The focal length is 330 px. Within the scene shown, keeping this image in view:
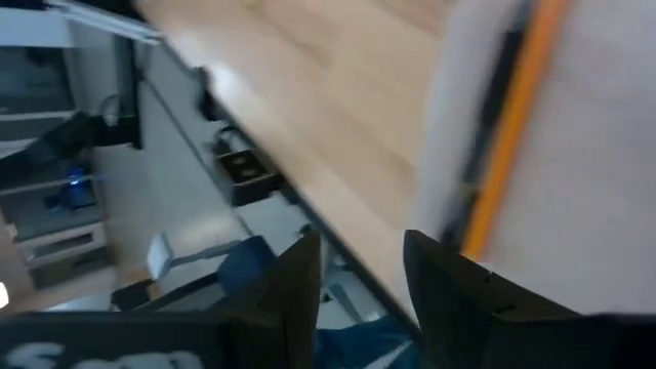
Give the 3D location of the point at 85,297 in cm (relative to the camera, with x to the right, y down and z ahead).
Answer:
(-388.3, 175.7, 521.8)

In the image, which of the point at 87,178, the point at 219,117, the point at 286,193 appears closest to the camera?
the point at 286,193

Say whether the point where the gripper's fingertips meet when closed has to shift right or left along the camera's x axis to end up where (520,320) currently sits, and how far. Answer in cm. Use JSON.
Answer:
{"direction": "right", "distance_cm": 2.0}

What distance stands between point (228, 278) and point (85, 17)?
3.474ft

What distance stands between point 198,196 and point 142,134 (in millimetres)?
2405

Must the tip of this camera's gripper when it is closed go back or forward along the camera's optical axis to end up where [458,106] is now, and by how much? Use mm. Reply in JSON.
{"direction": "forward", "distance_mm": 35}

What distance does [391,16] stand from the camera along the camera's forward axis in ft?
0.609

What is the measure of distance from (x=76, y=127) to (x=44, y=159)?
0.076 meters

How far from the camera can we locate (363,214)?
24.2 centimetres

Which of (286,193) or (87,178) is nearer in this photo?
(286,193)

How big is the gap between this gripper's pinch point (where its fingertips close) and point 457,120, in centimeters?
7.8

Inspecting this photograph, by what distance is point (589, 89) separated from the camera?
0.126m

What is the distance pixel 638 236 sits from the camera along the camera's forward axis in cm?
12.5

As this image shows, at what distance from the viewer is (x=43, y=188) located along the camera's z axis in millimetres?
5095

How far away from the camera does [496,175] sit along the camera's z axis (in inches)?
6.17

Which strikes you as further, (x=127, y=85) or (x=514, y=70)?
(x=127, y=85)

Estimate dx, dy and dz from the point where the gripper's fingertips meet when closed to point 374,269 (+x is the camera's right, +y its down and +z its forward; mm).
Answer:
(23, 42, 138)

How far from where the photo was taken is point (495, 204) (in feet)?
0.532

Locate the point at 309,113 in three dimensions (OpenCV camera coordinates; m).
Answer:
(-0.016, -0.058, 0.261)

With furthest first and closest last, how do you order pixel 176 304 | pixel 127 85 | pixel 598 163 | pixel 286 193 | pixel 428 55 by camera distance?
pixel 176 304
pixel 127 85
pixel 286 193
pixel 428 55
pixel 598 163

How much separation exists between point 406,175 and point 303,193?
0.113 m

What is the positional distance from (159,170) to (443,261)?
4011mm

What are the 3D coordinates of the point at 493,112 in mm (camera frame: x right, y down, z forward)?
(74, -34, 149)

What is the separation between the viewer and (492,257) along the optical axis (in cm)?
17.2

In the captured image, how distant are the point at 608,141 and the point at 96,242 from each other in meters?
6.548

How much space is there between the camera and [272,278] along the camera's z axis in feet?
0.233
